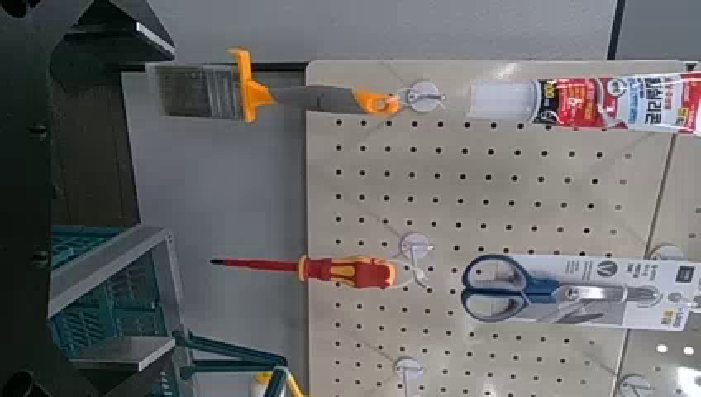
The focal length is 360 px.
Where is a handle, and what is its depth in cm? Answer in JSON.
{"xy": [318, 98], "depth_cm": 32.2}
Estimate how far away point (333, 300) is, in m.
0.466
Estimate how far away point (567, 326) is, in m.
0.438
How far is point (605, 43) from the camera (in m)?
0.417
